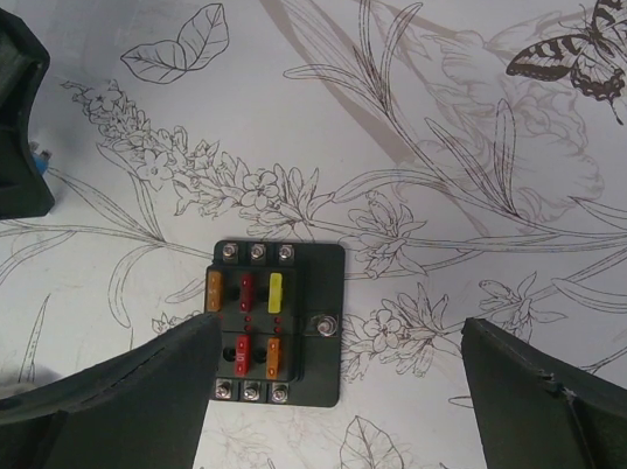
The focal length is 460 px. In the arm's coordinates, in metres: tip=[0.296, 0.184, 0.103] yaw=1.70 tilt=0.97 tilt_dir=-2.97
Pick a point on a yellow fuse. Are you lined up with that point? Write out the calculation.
Yellow fuse: at (276, 280)
Going straight down, the gripper lands at: (349, 322)
Gap right in the picture ≈ -0.034 m
Gap up in the picture ≈ 0.020 m
Picture right, in the arm's axes = (cos(yaw), sin(yaw)) = (cos(1.70), sin(1.70)) = (-0.129, 0.992)
Picture up, in the arm's axes = (-sin(yaw), cos(yaw)) = (-0.992, -0.129)
Move = gap right × picture right + gap up × picture up = -0.034 × (-0.129, 0.992) + 0.020 × (-0.992, -0.129) = (-0.015, -0.036) m
New position = tip + move = (0.296, 0.184) + (-0.015, -0.036) = (0.281, 0.148) m
Distance to move = √((-0.015)² + (-0.036)²) = 0.039 m
Lined up (within 0.02 m)? 0.039 ≥ 0.02, so no
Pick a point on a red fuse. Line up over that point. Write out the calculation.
Red fuse: at (244, 342)
Going straight down, the gripper lands at: (349, 322)
Gap right in the picture ≈ -0.049 m
Gap up in the picture ≈ -0.010 m
Picture right, in the arm's axes = (cos(yaw), sin(yaw)) = (cos(1.70), sin(1.70)) = (-0.129, 0.992)
Picture up, in the arm's axes = (-sin(yaw), cos(yaw)) = (-0.992, -0.129)
Move = gap right × picture right + gap up × picture up = -0.049 × (-0.129, 0.992) + (-0.010) × (-0.992, -0.129) = (0.016, -0.047) m
New position = tip + move = (0.296, 0.184) + (0.016, -0.047) = (0.312, 0.137) m
Distance to move = √(0.016² + (-0.047)²) = 0.050 m
Lined up before the move (within 0.02 m)? 0.050 ≥ 0.02, so no
